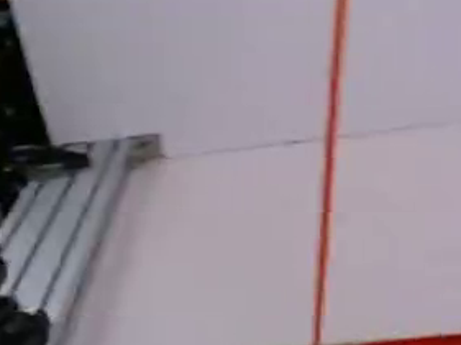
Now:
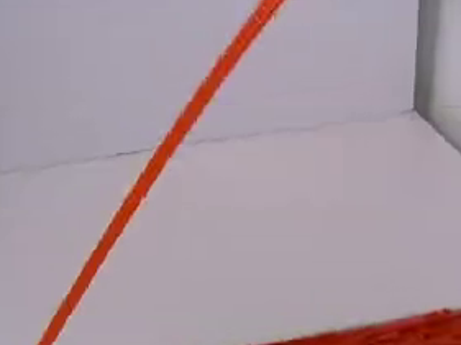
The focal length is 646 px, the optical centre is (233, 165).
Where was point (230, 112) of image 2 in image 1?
[405, 102]
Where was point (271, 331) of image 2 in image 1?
[454, 322]
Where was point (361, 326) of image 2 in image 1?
out of view
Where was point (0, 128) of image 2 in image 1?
[183, 115]
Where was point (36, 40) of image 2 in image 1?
[220, 31]
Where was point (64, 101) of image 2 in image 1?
[243, 89]
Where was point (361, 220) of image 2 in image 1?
out of view
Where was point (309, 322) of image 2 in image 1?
out of view
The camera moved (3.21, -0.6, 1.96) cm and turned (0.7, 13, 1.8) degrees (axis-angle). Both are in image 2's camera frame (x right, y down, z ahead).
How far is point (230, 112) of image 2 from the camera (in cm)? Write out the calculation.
Match in image 1: (405, 102)
Lens distortion: small
With the camera's turn undone = (405, 102) rotated by (-0.7, -13, -1.8) degrees = (253, 109)
Shift in x = 253 − 230 = 23 px
Pixels from centre = 253 − 233 = 20 px
Depth = (focal length × move right − pixels from centre × move ahead) ÷ shift = (646 × 3.21 − 20 × 1.96) ÷ 23 = (2073.66 − 39.2) ÷ 23 = 2034.46 ÷ 23 = 88.5 cm
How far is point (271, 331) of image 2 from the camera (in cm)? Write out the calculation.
Match in image 1: (454, 322)
Lens distortion: small
With the camera's turn undone = (454, 322) rotated by (-0.7, -13, -1.8) degrees = (305, 318)
Shift in x = 305 − 271 = 34 px
Pixels from centre = 305 − 233 = 72 px
Depth = (focal length × move right − pixels from centre × move ahead) ÷ shift = (646 × 3.21 − 72 × 1.96) ÷ 34 = (2073.66 − 141.12) ÷ 34 = 1932.54 ÷ 34 = 56.8 cm
